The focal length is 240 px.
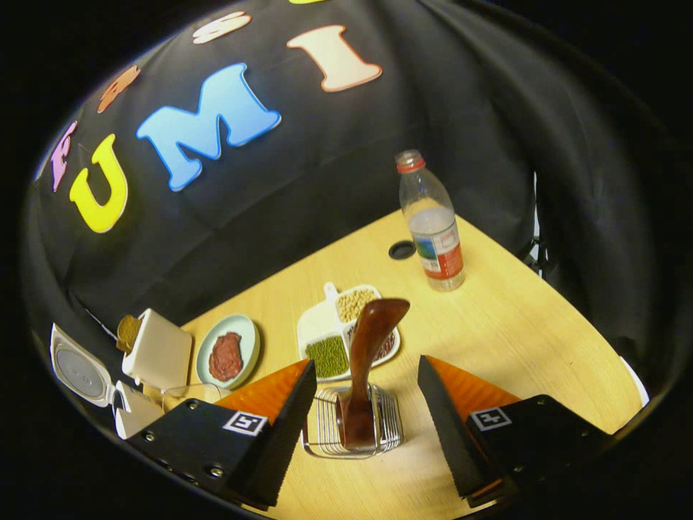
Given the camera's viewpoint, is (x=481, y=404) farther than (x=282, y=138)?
No

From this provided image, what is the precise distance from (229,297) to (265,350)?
0.361 meters

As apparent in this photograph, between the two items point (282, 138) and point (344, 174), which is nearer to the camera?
point (282, 138)

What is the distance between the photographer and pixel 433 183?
226 millimetres

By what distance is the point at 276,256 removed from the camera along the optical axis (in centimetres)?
61.7

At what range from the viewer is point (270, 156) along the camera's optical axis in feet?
1.559

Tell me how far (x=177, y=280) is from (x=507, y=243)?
105.7cm

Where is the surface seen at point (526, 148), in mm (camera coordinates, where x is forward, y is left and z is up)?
(390, -451, 332)

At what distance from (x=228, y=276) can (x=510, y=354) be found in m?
0.681

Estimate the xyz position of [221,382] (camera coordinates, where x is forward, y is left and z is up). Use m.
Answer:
(0.340, 0.248, -0.263)

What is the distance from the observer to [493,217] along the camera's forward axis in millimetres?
578

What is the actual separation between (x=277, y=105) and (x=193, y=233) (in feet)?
1.383

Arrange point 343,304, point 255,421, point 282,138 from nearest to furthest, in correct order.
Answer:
point 255,421 < point 343,304 < point 282,138

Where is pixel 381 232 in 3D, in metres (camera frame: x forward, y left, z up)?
(0.495, -0.075, 0.066)

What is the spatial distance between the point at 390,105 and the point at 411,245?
15.90 inches

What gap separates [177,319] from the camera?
2.112ft

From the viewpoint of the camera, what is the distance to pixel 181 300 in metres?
0.611

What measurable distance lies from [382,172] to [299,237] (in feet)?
0.947

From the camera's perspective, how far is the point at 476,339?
23.5 cm

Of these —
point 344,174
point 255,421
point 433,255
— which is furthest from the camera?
point 344,174

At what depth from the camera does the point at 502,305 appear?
25.0 centimetres

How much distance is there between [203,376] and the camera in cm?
36.0

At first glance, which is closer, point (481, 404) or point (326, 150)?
point (481, 404)
